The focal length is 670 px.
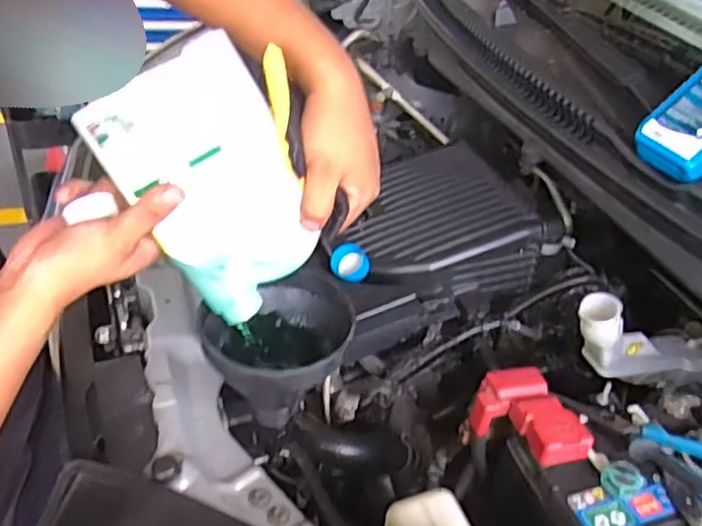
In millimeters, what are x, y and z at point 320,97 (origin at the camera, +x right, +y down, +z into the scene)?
(-23, -127, 513)

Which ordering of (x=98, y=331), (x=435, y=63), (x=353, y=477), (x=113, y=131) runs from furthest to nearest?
(x=435, y=63) > (x=353, y=477) > (x=98, y=331) > (x=113, y=131)

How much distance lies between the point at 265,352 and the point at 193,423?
120 millimetres

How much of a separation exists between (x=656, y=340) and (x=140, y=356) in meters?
0.580

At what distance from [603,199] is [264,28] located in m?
0.435

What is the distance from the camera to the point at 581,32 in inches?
36.55

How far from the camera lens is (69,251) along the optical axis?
496 millimetres

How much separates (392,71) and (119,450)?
960 mm

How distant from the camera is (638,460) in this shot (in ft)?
1.965

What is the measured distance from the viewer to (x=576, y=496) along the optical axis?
58.2 cm

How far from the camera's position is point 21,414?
67.4 cm

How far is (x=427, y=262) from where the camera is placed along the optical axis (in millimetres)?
796

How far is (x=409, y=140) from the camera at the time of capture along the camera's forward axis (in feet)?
4.414

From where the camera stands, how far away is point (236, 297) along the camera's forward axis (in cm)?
56.6

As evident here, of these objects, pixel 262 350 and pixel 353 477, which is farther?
pixel 353 477

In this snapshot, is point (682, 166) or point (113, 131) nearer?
point (113, 131)

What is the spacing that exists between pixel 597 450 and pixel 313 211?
356 millimetres

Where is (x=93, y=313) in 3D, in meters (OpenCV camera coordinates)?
(-0.287, 0.057, 0.748)

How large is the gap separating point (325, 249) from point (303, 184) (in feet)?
0.948

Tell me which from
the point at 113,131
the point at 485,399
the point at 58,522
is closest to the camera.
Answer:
the point at 113,131

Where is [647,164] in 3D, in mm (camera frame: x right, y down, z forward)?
(307, -102, 695)

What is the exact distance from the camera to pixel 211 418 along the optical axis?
2.212 feet

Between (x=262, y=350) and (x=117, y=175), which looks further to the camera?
(x=262, y=350)
